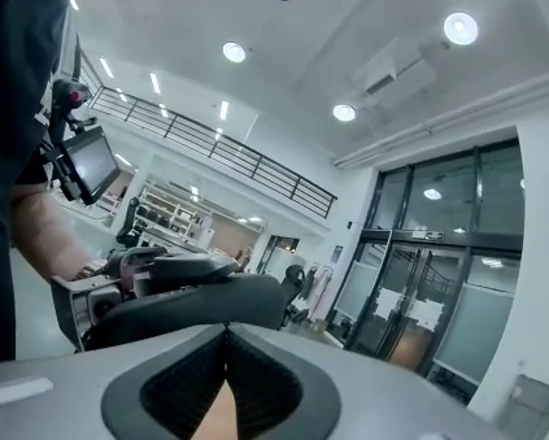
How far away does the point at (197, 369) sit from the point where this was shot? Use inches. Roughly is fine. Looks like 3 in.
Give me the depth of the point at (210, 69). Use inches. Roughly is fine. Estimated at 144 in.
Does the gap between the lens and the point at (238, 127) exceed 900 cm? No
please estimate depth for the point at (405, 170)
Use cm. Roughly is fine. The depth is 413 cm.
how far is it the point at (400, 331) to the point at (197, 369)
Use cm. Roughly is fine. Around 389 cm, point to point.
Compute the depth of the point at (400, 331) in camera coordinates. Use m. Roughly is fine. About 2.83 m.
